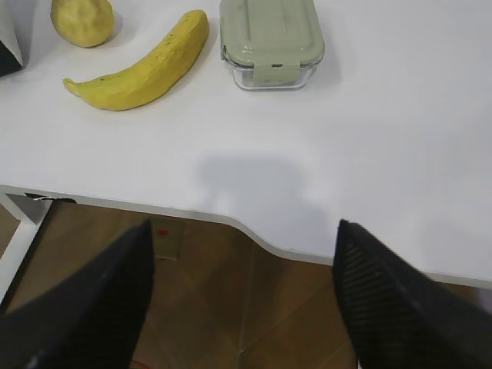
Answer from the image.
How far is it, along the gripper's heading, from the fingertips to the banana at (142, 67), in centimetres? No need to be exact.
Approx. 31 cm.
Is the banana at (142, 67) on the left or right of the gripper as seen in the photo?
Left, as far as I can tell.
